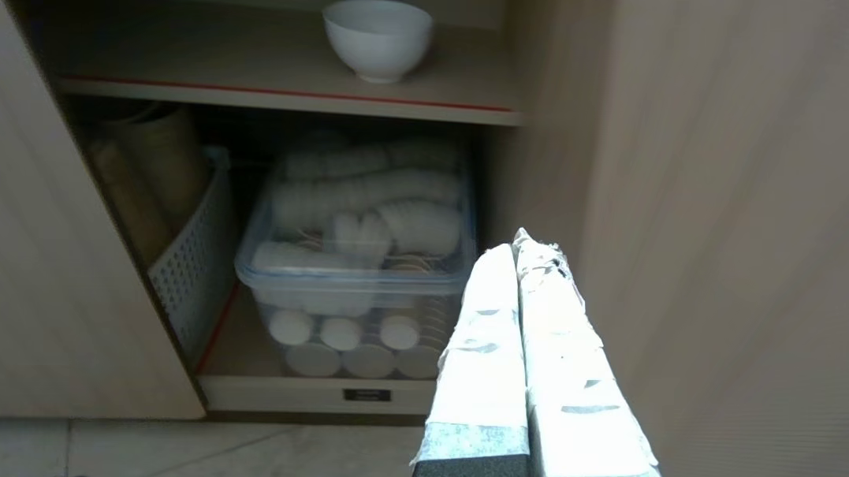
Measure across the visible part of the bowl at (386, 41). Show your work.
Physical span: about 10.5 cm
Opposite edges: (329, 41), (430, 41)
Span in the image = 430 - 329 = 101 px
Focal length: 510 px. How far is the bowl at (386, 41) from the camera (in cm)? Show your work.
Distance from the camera = focal length * physical span / span in the image = 510 * 10.5 / 101 = 53.0 cm
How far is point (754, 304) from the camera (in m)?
0.189
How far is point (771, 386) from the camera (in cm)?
18.2
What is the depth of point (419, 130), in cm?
92.5
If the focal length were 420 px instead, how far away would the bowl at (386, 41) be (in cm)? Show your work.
Distance from the camera = focal length * physical span / span in the image = 420 * 10.5 / 101 = 43.7 cm
